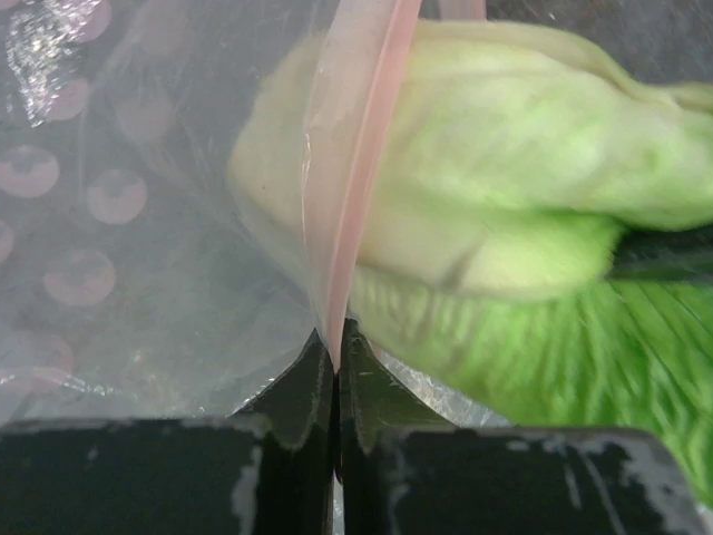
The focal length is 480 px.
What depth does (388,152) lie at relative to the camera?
0.099m

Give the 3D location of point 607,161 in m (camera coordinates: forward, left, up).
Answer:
(0.085, -0.044, 0.019)

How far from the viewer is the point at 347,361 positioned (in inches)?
4.28

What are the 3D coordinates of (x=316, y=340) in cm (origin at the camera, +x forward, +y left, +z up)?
(12.5, 1.0, -1.9)

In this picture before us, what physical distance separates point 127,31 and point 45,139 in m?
0.072

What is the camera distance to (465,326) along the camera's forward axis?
0.389 ft

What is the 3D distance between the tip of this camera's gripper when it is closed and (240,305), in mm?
130

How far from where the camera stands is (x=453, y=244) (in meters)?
0.097

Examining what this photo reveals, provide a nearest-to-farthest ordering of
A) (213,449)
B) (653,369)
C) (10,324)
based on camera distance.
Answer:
(213,449) → (653,369) → (10,324)

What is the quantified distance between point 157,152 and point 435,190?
0.206 m

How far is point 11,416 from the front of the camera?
9.20 inches

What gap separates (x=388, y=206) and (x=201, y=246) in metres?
0.184

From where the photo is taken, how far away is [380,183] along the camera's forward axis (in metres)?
0.101

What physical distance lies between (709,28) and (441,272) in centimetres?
40.4

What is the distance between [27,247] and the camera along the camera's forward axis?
0.780 ft

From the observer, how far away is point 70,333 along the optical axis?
0.242m

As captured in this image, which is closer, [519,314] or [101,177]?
[519,314]

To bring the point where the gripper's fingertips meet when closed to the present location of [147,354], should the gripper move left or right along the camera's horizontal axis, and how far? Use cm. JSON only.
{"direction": "left", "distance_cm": 10.5}

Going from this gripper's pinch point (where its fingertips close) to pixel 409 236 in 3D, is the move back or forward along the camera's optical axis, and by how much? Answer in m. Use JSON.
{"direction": "back", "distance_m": 0.049}

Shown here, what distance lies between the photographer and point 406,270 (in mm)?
103

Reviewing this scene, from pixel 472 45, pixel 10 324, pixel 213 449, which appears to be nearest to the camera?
pixel 213 449

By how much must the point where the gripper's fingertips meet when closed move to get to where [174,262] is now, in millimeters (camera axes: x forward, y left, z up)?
(108, 92, 22)

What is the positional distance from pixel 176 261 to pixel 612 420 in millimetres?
216

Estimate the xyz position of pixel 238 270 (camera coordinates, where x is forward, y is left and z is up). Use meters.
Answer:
(0.266, 0.065, -0.002)

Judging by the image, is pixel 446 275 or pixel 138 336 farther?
pixel 138 336

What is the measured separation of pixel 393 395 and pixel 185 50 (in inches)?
9.66

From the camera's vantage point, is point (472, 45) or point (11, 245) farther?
point (11, 245)
